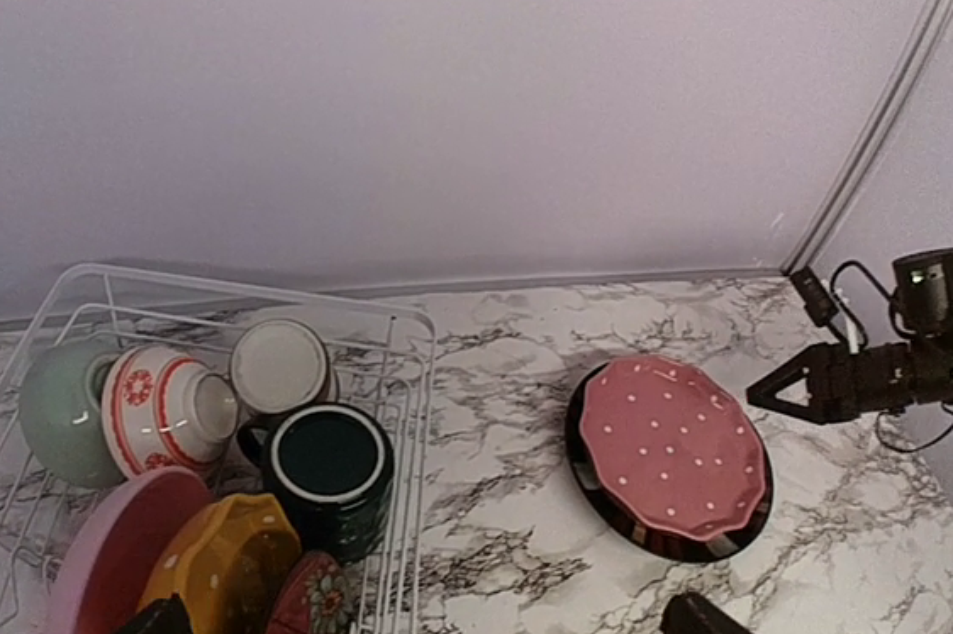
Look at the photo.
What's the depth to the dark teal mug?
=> 0.336 m
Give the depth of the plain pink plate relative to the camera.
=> 0.195 m
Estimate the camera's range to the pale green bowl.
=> 0.342 m
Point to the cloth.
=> I don't see the cloth anywhere in the frame.
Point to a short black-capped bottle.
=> There isn't a short black-capped bottle in this view.
